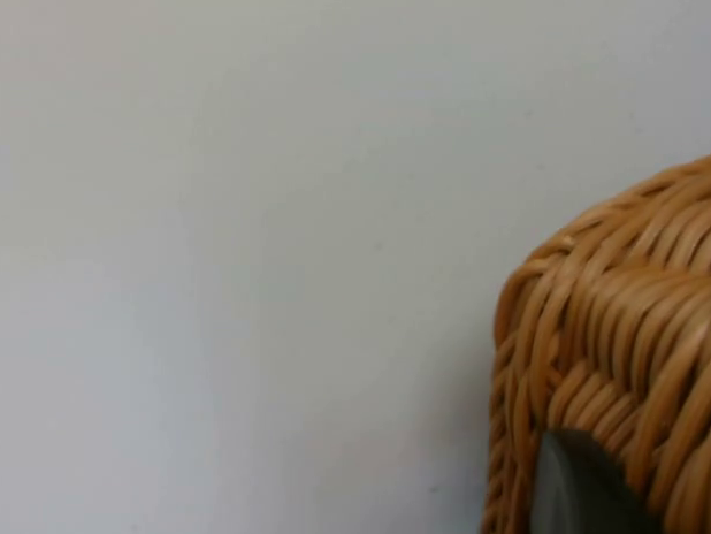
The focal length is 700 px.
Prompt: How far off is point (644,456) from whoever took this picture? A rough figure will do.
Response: 4 inches

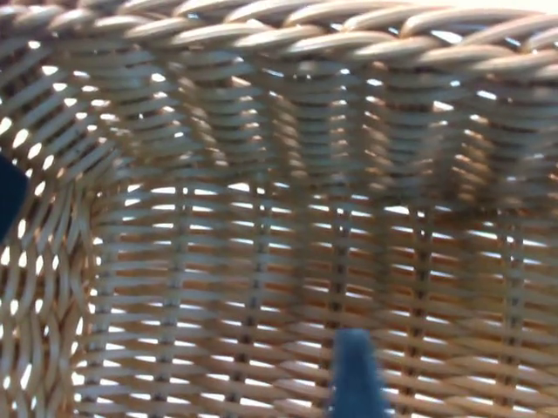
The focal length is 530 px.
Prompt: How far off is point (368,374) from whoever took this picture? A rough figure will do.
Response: 4 inches

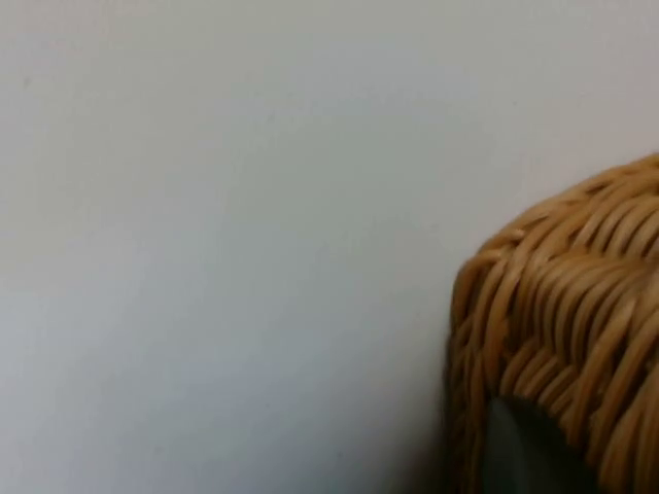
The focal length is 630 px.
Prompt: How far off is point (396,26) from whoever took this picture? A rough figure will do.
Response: 4 inches

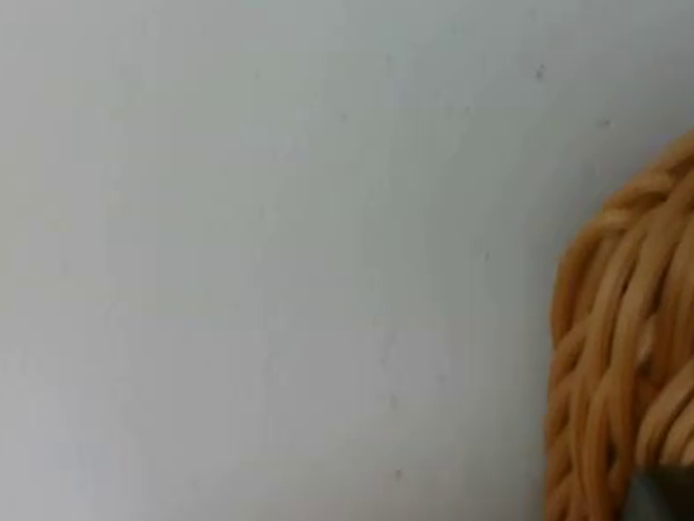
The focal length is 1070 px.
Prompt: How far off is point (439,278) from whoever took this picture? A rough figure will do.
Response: 7 inches

